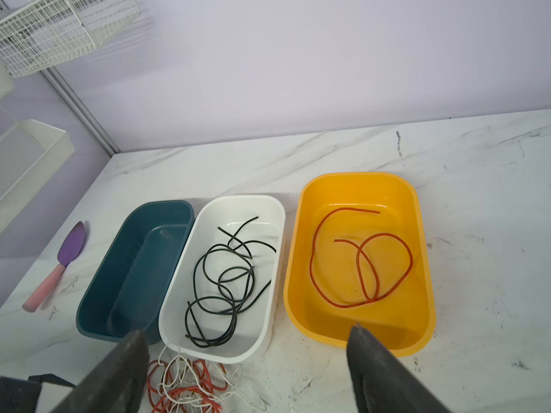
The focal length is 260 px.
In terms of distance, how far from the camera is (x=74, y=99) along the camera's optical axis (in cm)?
70.0

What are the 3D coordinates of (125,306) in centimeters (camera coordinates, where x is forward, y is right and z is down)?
(45.7, -27.7, 17.2)

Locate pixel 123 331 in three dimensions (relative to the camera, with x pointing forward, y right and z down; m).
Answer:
(0.429, -0.263, 0.201)

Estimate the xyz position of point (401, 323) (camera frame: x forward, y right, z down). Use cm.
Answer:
(35.7, 15.5, 13.6)

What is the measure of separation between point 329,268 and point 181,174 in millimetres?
442

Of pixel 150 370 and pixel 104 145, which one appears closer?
pixel 150 370

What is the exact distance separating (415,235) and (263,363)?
0.848ft

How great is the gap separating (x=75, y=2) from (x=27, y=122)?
0.29 m

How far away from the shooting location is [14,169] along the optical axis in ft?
1.83

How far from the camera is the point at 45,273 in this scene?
0.56 m

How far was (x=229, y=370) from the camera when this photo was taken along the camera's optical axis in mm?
366

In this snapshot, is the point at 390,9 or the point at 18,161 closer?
the point at 390,9

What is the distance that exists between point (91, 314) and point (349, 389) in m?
0.41

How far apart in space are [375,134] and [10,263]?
908 millimetres

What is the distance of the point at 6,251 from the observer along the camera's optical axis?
573mm

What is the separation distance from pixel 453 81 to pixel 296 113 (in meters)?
0.30

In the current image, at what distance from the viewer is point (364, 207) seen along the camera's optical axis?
0.47 meters

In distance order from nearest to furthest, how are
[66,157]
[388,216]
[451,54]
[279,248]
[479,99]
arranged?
1. [279,248]
2. [388,216]
3. [451,54]
4. [479,99]
5. [66,157]

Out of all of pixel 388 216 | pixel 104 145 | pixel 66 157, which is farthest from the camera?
pixel 104 145

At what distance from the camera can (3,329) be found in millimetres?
494

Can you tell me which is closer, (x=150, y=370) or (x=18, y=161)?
(x=150, y=370)

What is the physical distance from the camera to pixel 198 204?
57.6 centimetres

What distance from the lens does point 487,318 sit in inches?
13.67
